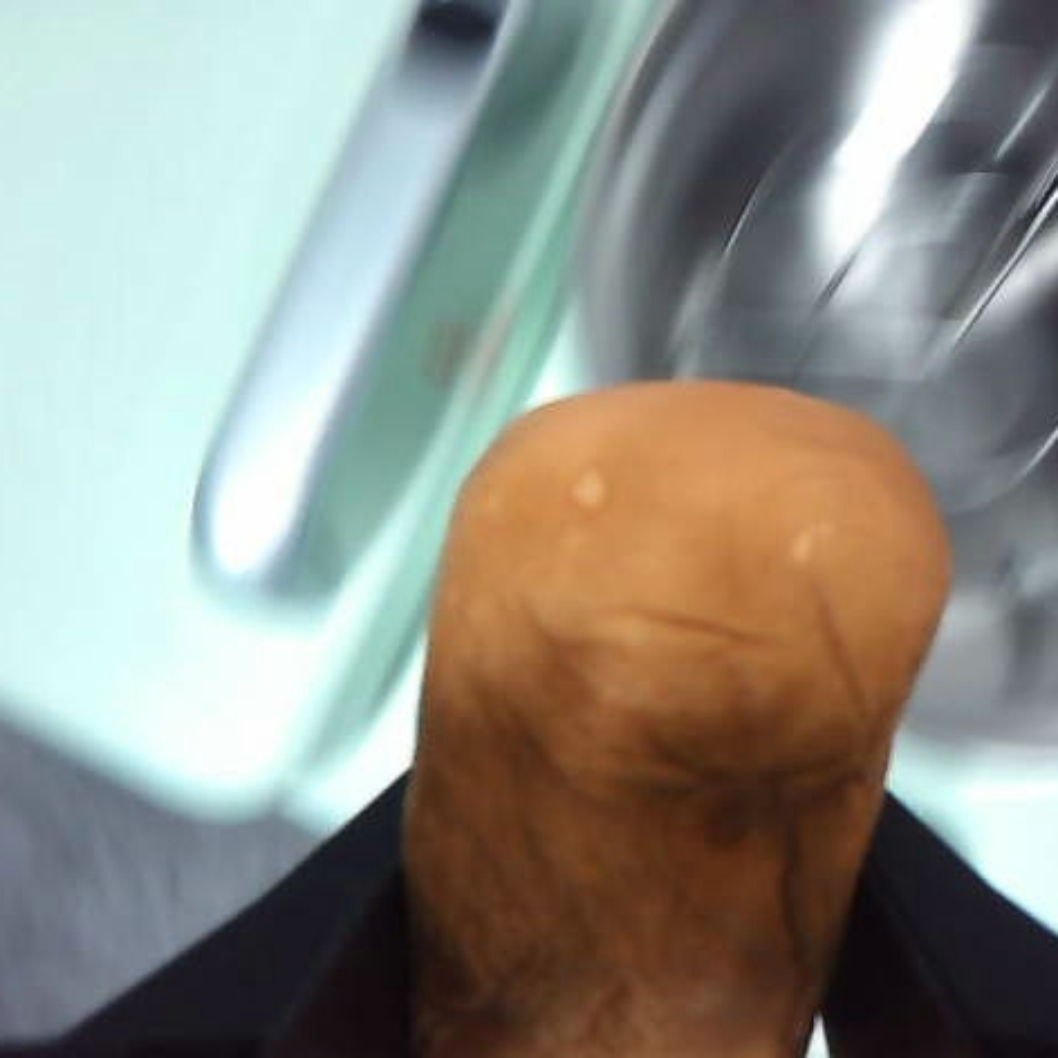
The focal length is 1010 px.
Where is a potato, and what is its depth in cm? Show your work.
Pixel: (678, 718)
Endpoints: (423, 708), (885, 769)
Span in pixels = sqrt((885 - 423)^2 + (769 - 708)^2) = 466 px
Actual span ≈ 3.9 cm
Distance from the camera = focal length * actual span / span in pixels = 1010 * 3.9 / 466 = 8.5 cm
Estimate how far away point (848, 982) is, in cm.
8.3
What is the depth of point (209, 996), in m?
0.072
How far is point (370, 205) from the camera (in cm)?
18.4
